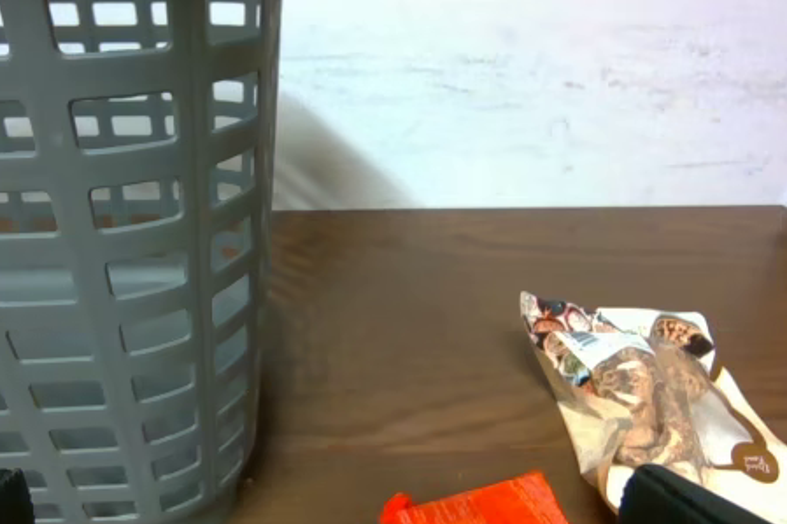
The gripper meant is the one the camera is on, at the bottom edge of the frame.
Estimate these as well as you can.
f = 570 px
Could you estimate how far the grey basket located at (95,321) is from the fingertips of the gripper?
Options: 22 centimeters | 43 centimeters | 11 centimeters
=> 11 centimeters
